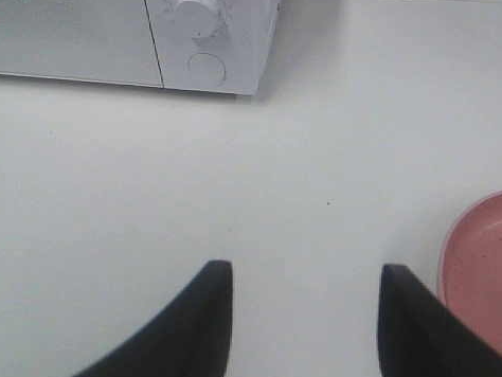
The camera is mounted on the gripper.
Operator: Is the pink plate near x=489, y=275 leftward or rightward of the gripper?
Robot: right
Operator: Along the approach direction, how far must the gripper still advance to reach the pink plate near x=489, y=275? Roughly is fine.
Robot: around 9 in
